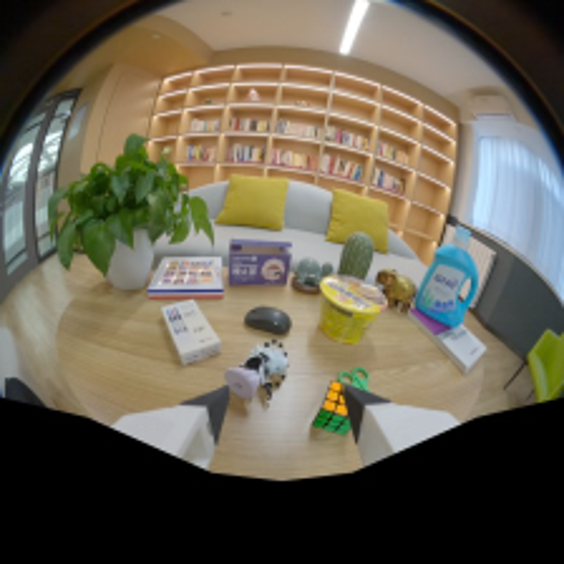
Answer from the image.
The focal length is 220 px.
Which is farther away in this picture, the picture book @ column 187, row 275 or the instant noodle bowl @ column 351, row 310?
the picture book
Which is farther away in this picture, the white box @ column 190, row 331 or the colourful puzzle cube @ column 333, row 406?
the white box
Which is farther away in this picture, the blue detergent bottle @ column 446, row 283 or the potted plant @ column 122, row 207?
the blue detergent bottle
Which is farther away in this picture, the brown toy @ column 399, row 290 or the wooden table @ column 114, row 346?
the brown toy
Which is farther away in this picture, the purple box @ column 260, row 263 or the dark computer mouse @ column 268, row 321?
the purple box
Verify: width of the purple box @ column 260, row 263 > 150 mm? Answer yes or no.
no
